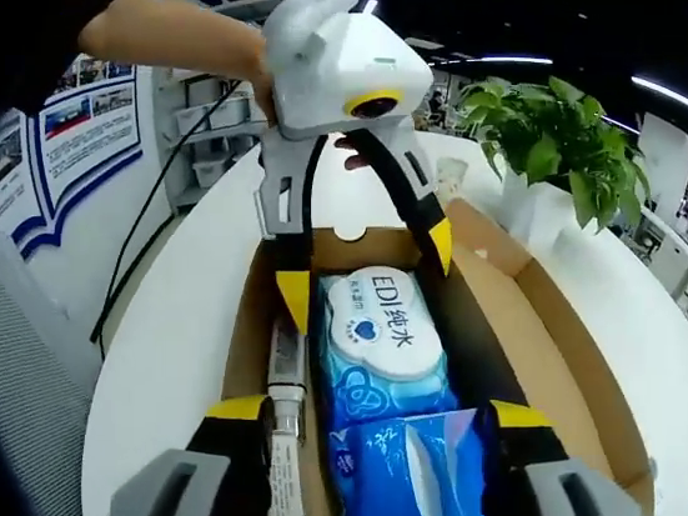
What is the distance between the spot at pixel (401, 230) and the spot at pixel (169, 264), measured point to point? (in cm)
The distance from the spot at pixel (401, 230) to the spot at pixel (169, 264) is 32.7 cm.
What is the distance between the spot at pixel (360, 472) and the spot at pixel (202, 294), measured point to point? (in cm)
The distance from the spot at pixel (360, 472) to the spot at pixel (202, 294) is 26.0 cm.
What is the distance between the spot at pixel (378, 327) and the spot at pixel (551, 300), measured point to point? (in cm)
The distance from the spot at pixel (378, 327) to the spot at pixel (551, 300) is 21.3 cm.
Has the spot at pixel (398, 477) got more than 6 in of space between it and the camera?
No.
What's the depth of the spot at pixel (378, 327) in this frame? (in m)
The distance between the lens and the spot at pixel (378, 327) is 0.173 m.
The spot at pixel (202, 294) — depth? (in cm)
Seen from the camera, the spot at pixel (202, 294) lies at a depth of 28.3 cm.
